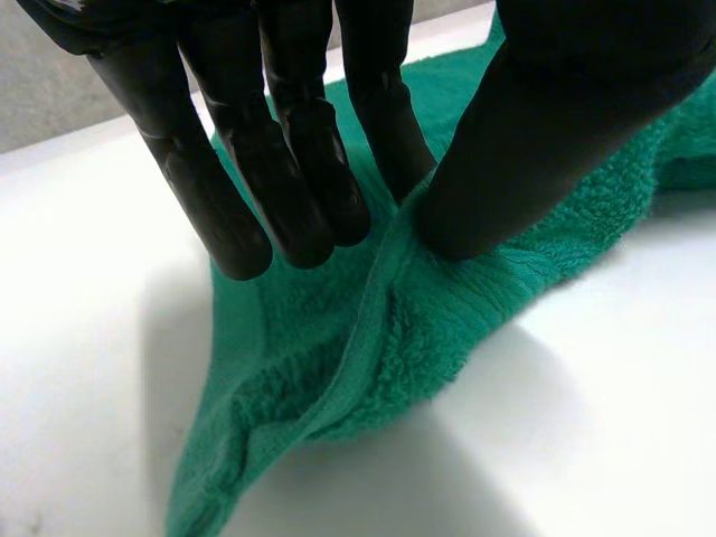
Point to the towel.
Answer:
[369, 370]

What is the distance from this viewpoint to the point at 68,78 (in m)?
0.51

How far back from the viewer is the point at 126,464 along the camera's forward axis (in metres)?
0.19

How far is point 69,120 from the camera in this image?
53.0 cm

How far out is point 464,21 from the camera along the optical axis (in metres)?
0.64

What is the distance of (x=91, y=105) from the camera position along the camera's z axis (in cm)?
53.3

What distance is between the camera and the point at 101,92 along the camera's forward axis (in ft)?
1.74

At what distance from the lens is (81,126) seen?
21.07 inches

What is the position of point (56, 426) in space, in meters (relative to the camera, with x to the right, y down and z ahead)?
(-0.145, 0.074, 0.209)

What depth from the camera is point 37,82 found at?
50.2 centimetres
